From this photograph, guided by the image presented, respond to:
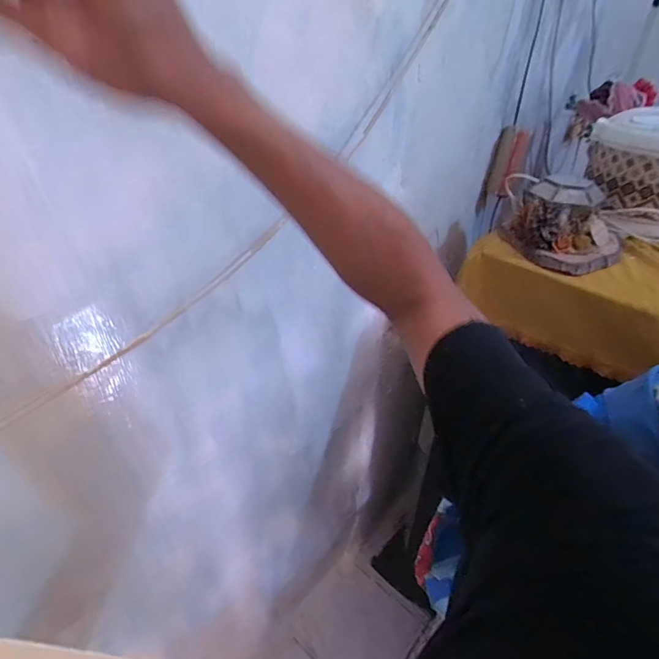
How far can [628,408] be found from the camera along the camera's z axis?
470 millimetres

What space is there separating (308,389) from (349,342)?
0.401 feet

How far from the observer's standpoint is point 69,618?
575 mm

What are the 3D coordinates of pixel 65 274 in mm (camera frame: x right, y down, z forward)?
(-246, -51, 411)

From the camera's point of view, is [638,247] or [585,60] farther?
[585,60]

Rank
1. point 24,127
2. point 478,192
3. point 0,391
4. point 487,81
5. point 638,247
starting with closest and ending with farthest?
point 24,127 → point 0,391 → point 638,247 → point 487,81 → point 478,192

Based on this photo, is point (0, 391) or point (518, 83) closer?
point (0, 391)

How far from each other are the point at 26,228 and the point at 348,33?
42.0 centimetres

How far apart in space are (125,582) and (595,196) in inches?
35.20

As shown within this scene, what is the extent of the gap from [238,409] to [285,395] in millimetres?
102

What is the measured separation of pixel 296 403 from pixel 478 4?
729mm

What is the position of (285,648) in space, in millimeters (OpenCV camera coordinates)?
(-121, 878, 1216)

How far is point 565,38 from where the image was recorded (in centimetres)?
93.9

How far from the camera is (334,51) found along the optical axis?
52.7cm

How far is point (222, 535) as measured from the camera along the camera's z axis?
0.81 metres

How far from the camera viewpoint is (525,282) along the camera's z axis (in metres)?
0.66

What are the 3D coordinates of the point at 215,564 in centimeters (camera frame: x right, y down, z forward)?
(-21.6, 44.6, 83.6)

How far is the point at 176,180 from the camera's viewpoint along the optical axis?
0.46 m

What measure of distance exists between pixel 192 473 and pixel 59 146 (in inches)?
18.97

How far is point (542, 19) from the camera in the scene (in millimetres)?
854

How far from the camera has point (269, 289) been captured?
633mm

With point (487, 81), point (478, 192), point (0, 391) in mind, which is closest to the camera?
point (0, 391)

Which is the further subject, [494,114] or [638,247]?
[494,114]
